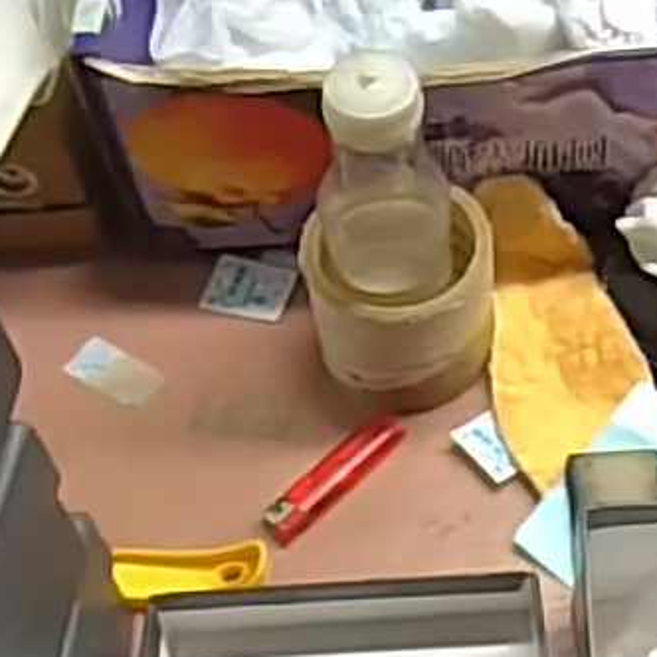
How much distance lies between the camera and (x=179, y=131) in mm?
635

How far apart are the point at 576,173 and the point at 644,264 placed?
0.058 meters

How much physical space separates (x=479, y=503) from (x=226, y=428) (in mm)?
131

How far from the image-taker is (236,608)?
572 mm

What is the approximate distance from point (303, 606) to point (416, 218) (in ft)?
0.579

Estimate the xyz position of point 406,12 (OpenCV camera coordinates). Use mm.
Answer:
(42, -169, 688)

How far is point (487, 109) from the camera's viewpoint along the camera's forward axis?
0.614m

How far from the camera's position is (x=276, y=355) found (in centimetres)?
67.4

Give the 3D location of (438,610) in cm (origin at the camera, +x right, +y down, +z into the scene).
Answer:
(4.7, 11.8, 55.9)

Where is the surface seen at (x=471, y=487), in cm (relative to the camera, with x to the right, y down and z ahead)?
(6.8, 7.5, 62.1)

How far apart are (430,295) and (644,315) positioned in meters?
0.105

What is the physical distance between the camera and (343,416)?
64.9cm

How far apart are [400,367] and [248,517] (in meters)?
0.100

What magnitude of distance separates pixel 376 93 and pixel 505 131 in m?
0.127

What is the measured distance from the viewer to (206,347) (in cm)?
68.8

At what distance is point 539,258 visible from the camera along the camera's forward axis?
2.201 feet

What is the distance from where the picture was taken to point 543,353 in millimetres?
647

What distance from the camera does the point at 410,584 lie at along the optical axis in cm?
55.9
